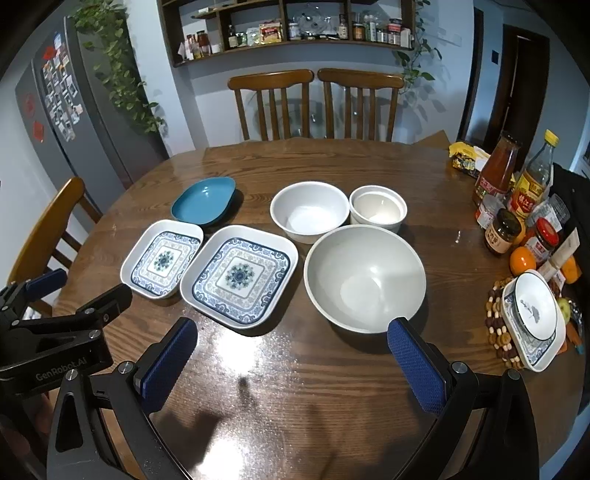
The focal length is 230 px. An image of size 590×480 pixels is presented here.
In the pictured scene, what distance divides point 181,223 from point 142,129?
1195 mm

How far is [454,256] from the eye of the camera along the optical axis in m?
0.31

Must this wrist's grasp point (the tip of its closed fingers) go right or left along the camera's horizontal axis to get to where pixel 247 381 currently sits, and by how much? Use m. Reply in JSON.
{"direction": "left", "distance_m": 0.054}

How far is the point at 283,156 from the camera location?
1.704 ft

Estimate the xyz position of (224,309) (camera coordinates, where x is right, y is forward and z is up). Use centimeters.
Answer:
(-9.1, 28.8, -7.4)

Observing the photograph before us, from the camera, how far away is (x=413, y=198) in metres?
0.40

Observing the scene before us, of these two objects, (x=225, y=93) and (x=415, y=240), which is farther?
(x=225, y=93)

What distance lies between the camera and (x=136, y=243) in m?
0.39

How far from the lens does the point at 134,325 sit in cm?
27.6

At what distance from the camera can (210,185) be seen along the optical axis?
0.45m

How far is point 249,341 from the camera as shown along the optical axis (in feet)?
0.86

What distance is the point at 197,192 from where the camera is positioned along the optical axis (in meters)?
0.44

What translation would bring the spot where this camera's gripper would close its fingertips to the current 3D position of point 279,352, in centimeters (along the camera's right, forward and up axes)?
(-1.7, 12.2, -8.1)

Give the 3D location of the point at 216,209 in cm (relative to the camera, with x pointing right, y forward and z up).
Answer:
(-14.6, 40.9, 8.4)

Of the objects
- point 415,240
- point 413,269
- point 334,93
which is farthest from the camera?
point 334,93

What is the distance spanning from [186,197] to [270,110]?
34.58 inches

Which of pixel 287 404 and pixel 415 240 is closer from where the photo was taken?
pixel 287 404

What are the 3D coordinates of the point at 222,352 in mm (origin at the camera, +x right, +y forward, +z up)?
(-87, 255, -122)

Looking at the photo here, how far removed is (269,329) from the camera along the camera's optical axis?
0.27 m

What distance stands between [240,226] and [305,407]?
0.28m

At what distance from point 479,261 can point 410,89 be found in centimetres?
122.8

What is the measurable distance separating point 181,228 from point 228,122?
4.034 ft

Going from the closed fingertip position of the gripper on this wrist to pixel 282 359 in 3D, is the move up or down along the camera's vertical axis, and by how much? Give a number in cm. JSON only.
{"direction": "down", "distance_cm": 8.7}

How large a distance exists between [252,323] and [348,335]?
0.394 ft

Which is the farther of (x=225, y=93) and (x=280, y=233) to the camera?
(x=225, y=93)

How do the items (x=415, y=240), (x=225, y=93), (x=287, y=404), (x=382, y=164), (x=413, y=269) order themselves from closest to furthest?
(x=287, y=404)
(x=413, y=269)
(x=415, y=240)
(x=382, y=164)
(x=225, y=93)

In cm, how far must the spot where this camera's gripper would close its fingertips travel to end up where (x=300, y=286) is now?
17.6
